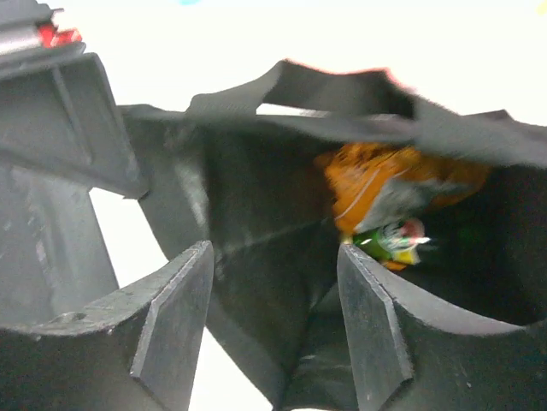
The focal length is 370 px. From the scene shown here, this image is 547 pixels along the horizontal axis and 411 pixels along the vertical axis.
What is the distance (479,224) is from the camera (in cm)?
36.5

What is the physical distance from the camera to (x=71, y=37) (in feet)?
0.570

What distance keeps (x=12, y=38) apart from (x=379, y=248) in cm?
33.6

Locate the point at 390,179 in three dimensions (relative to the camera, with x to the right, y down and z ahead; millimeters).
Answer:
(122, -27, 385)

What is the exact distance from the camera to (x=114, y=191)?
8.05 inches

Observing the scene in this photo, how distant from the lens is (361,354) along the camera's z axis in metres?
0.101

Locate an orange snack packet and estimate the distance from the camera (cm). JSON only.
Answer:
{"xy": [375, 175], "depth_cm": 39.2}

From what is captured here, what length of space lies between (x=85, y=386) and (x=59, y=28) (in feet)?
0.561

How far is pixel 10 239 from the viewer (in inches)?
15.31

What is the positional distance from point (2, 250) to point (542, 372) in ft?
1.530

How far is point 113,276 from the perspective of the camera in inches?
15.54

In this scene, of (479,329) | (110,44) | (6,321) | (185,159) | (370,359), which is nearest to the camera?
(479,329)

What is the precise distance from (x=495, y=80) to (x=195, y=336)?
54.2 cm

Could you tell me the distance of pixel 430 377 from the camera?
58 millimetres

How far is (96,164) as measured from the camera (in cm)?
19.4

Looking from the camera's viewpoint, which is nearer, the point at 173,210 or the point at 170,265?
the point at 170,265

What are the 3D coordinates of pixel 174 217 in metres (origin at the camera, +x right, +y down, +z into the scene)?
(-0.060, 0.008, 0.229)

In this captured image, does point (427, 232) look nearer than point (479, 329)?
No
